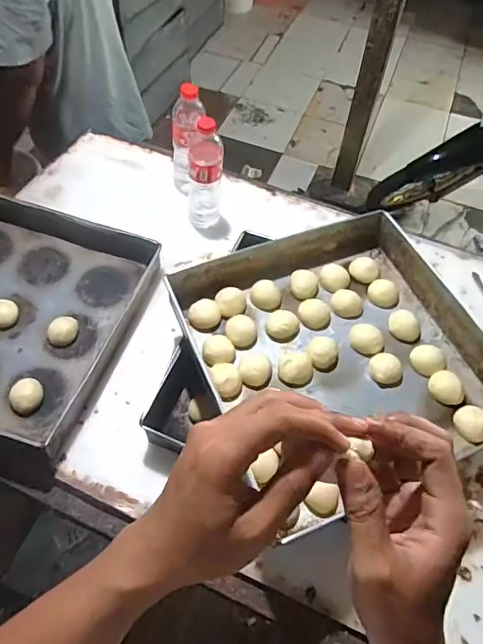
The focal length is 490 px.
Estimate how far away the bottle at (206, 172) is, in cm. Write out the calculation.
Edge pixels: (206, 115), (206, 229)
Physical span ≈ 21.4 cm
Span in pixels = 229 - 115 = 114 px
Distance = focal length * physical span / span in pixels = 490 * 21.4 / 114 = 92.0 cm
